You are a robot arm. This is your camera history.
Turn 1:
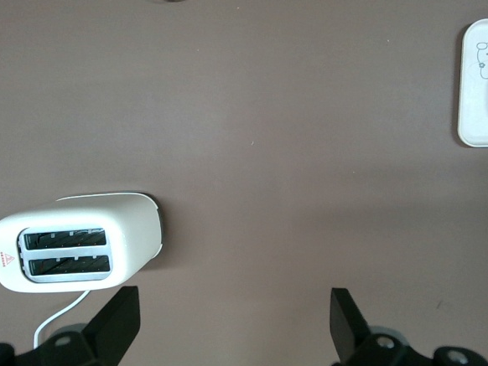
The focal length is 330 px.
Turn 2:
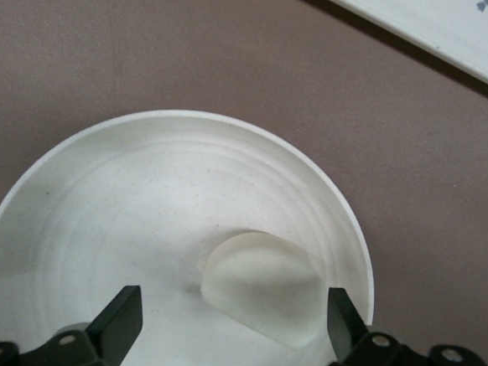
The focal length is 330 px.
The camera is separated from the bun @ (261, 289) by 17 cm.
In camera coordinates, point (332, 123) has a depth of 18 cm.
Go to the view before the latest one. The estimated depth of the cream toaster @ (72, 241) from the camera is 52 cm.
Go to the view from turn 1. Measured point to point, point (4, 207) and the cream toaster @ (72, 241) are 26 cm apart.
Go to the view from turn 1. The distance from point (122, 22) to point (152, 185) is 31 cm.
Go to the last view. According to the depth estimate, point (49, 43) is 17 cm from the camera.
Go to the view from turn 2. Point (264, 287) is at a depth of 17 cm.
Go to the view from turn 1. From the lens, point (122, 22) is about 60 cm away.
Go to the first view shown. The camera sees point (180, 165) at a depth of 62 cm.
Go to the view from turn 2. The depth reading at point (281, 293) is 17 cm.
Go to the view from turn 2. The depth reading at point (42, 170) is 15 cm.
